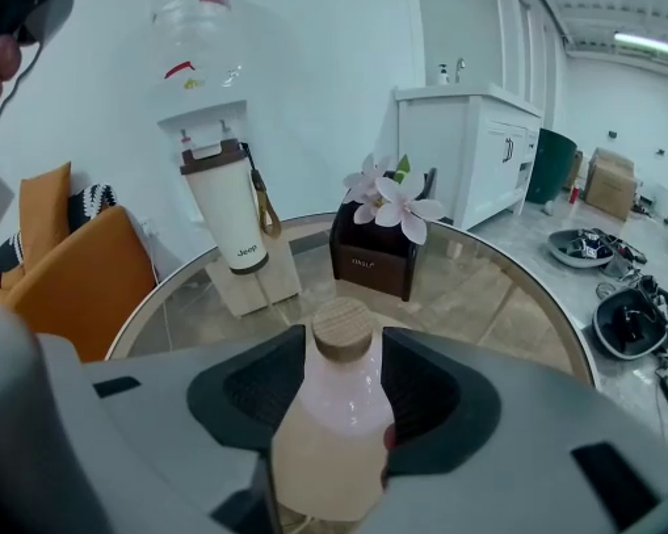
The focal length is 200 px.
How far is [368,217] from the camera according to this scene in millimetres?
213

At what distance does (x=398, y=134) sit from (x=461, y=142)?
1.283 feet

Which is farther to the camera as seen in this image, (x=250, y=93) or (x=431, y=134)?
(x=431, y=134)

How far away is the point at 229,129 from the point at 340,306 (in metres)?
0.577

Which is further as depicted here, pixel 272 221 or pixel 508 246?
pixel 508 246

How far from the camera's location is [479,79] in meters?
0.978

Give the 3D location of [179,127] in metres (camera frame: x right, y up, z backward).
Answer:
(-0.411, 0.340, -0.358)

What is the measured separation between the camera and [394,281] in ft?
0.725

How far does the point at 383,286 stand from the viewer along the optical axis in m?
0.234

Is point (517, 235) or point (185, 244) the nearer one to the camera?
point (185, 244)

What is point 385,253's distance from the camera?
8.15 inches

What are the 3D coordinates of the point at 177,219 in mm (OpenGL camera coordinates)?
(-699, 186, -736)

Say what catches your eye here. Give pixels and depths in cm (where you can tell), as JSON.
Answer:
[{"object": "cream flask", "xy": [230, 214], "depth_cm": 23.5}, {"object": "small container", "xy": [320, 455]}, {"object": "flower box", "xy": [375, 248], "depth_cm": 21.5}, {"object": "wooden block", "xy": [253, 286]}]

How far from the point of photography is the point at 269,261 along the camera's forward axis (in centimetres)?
32.6

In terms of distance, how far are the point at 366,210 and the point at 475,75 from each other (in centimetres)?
204.4

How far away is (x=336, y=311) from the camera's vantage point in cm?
10.1

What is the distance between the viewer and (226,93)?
0.355 m

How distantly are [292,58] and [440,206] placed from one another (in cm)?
90.8
